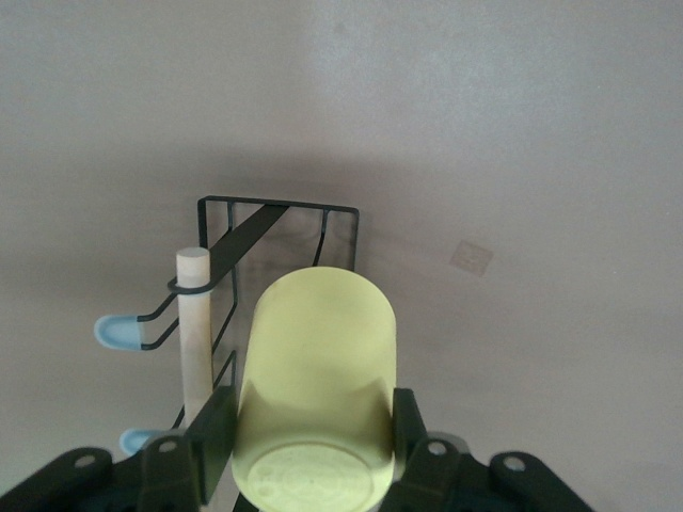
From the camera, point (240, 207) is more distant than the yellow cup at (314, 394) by 0.202 meters.
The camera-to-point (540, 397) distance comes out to 0.376 meters.
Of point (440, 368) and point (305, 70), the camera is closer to point (305, 70).
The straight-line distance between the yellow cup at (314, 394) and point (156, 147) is 0.274 meters.
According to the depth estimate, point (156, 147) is 0.330 meters from the camera.
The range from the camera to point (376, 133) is 0.313 meters.
